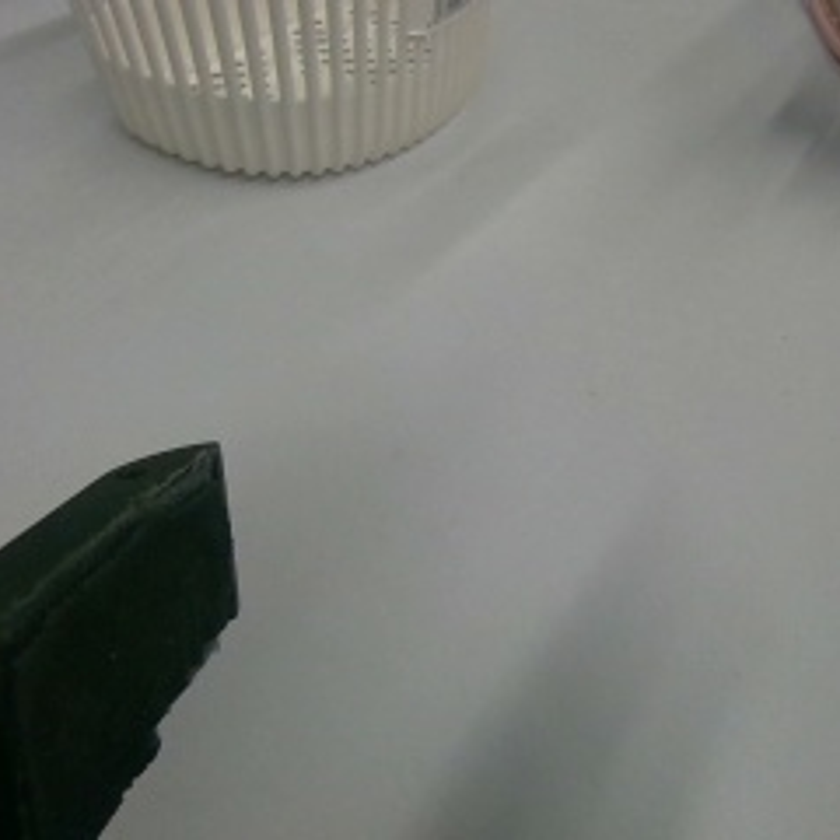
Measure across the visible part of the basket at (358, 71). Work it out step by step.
Physical size ≈ 12.5 cm
Edges: (106, 87), (474, 87)
Apparent size = 474 - 106 = 368 px
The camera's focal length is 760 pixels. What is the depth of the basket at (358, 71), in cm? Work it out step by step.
Distance = focal length × physical size / apparent size = 760 × 12.5 / 368 = 25.8 cm
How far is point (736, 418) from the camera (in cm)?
22.5
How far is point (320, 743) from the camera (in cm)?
15.6
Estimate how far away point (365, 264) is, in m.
0.244
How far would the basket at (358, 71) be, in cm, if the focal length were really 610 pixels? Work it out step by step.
Distance = focal length × physical size / apparent size = 610 × 12.5 / 368 = 20.7 cm
